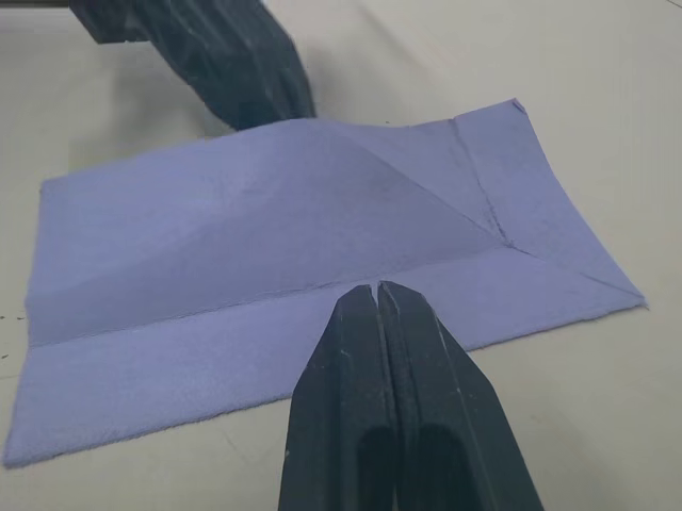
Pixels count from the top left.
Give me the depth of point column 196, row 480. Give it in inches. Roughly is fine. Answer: 3 inches
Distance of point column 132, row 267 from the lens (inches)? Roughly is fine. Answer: 4 inches
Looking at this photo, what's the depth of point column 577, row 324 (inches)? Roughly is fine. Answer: 4 inches
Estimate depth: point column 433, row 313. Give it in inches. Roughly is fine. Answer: 3 inches
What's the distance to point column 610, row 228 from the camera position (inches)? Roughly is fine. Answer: 4 inches
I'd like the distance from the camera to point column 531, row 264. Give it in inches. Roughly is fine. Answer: 4 inches
